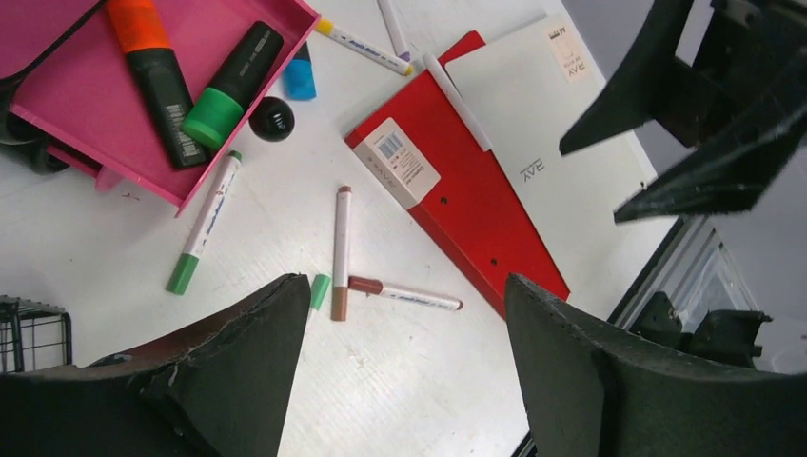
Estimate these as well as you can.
28 centimetres forward along the gripper axis — would that still leave it short of the green cap at pixel [214, 116]?
no

Which of the orange-and-black marker at pixel [141, 33] and the binder at pixel [413, 143] is closer to the fingertips of the robot arm? Reply in plain English.
Considering the orange-and-black marker at pixel [141, 33] and the binder at pixel [413, 143], the one nearest the gripper tips turns out to be the orange-and-black marker.

I need the approach-axis distance from the fingertips to the pink tray at pixel [76, 99]. A rough figure will do. Reply in plain English.
Depth-wise, along the approach, the pink tray at pixel [76, 99] lies in front of the fingers by 13 centimetres.

Is the pink tray at pixel [76, 99] rightward of where the gripper currently is?
no

If I wanted my jaws lined up with the green cap at pixel [214, 116], how far would I slide sideways? A rough figure will do. Reply in plain English.
The side-to-side move that centers the gripper on the green cap at pixel [214, 116] is 12 centimetres left.

